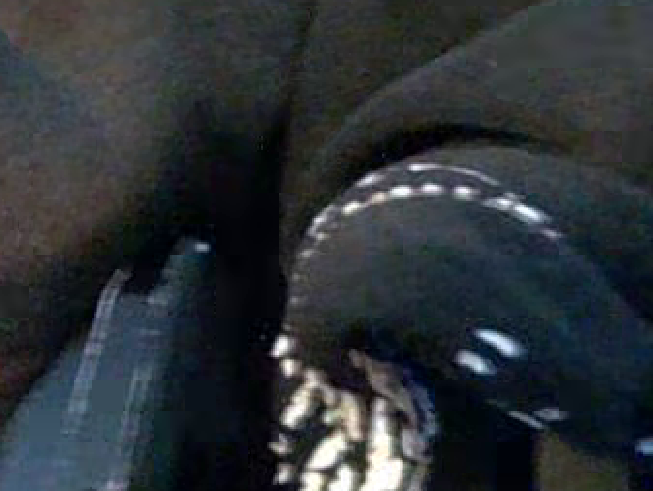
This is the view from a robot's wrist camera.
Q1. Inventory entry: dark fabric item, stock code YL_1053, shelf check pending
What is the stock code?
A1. The stock code is YL_1053.

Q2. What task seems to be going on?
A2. Unclear, possibly handling fabric items

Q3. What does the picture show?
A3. It shows a dim, blurry close-up of dark, fabric-like shapes, a cluster of shiny pale pieces and a blue-grey striped item.

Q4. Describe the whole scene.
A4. This is a dark, blurry close-up of what look like soft, dark surfaces with folds. A rounded dark shape edged with a broken line of bright marks is on the right, with a cluster of shiny pale pieces below it. A blue-grey item with light stripes is at the lower left.

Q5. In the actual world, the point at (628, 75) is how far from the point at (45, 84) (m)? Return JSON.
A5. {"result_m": 0.057}

